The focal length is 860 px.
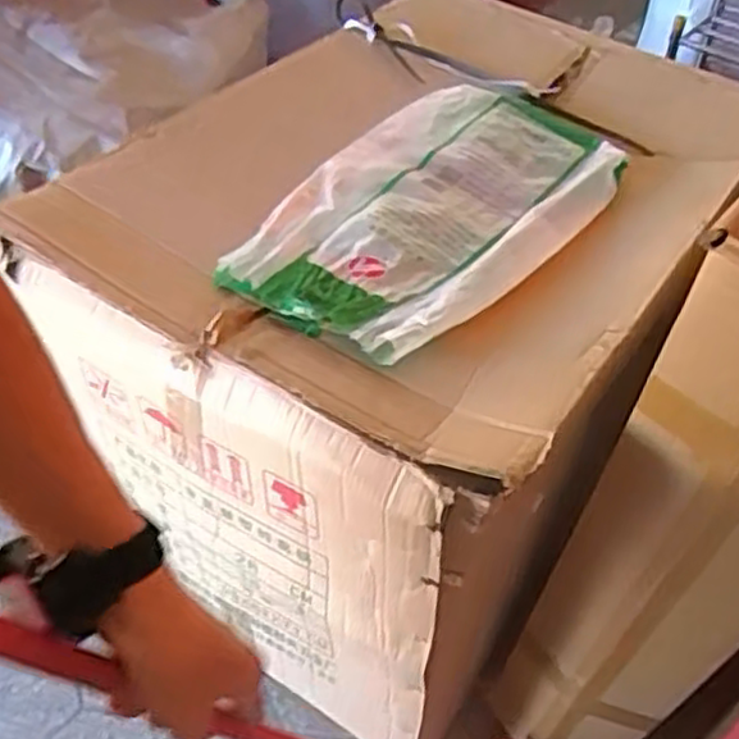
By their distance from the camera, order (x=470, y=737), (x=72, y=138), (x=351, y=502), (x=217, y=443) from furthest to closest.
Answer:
(x=72, y=138)
(x=470, y=737)
(x=217, y=443)
(x=351, y=502)

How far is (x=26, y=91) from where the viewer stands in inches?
79.74

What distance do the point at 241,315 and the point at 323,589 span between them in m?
0.332

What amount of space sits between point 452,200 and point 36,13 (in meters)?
1.521

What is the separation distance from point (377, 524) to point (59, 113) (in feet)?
4.918

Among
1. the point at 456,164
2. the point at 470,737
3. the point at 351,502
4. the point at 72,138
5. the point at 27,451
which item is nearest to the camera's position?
the point at 27,451

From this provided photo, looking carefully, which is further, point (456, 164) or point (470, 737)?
point (470, 737)

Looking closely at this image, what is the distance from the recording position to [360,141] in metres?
1.138

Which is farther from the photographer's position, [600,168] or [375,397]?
[600,168]

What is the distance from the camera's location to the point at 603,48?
1382 mm

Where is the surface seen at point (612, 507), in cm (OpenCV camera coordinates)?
(25.7, 14.6, 89.0)

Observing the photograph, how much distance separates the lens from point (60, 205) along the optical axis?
1024 mm

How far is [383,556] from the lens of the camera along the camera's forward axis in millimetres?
871

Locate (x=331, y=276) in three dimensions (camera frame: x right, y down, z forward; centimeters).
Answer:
(-4.2, -10.4, 97.6)

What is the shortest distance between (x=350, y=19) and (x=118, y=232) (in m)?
0.576

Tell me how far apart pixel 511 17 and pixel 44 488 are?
4.193ft

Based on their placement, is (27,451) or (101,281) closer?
(27,451)

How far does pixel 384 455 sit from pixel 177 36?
1.779m

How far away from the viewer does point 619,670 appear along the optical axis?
0.998 m

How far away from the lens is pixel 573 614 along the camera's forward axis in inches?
39.86

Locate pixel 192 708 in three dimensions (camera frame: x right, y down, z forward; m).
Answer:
(-0.102, 0.197, 0.498)

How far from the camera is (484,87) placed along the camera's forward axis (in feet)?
4.207

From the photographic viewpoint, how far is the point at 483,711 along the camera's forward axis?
1.263 m
